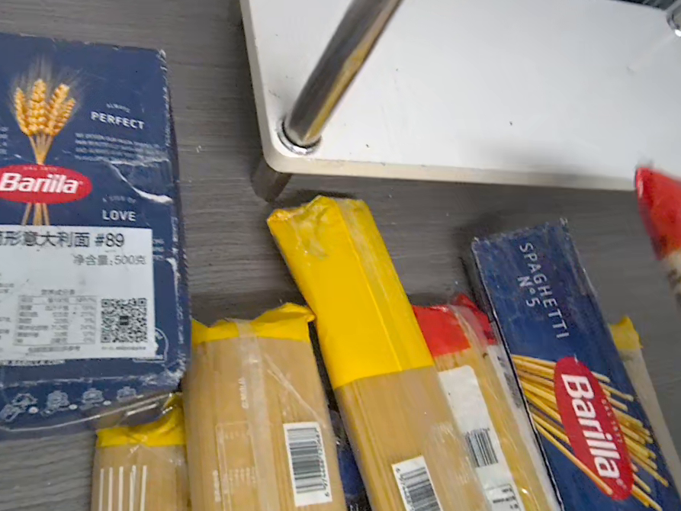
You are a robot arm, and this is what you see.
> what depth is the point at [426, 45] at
approximately 42.7 cm
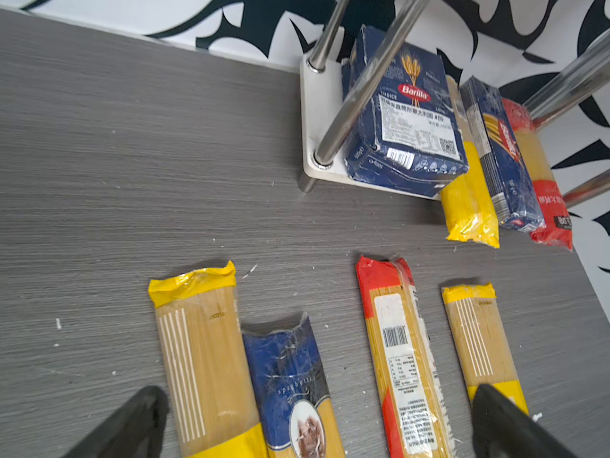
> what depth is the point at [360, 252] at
approximately 45.5 cm
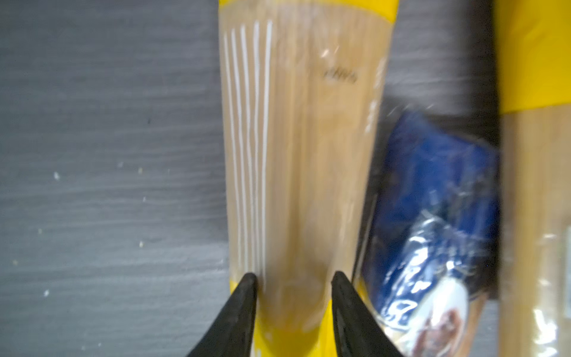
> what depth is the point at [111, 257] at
approximately 12.4 cm
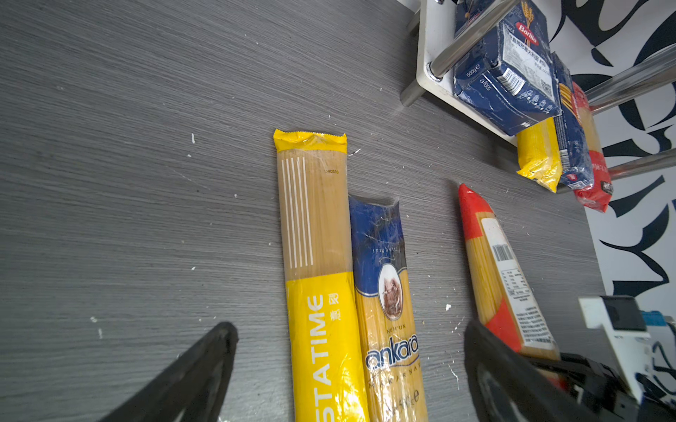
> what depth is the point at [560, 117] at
approximately 43.8 cm
